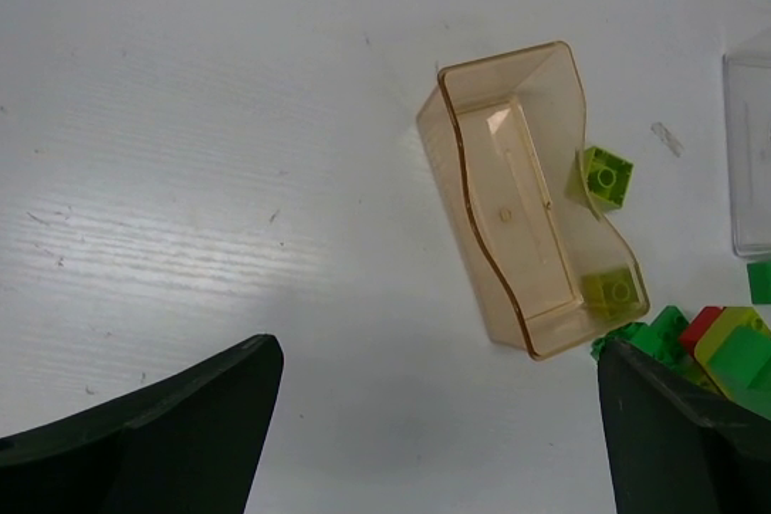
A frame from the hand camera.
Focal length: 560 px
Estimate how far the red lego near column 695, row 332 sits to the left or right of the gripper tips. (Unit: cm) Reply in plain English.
The horizontal offset in the image from the tool tip to the red lego near column 695, row 332 is 15.7cm to the right.
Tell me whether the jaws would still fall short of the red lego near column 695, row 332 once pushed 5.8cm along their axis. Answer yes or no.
yes
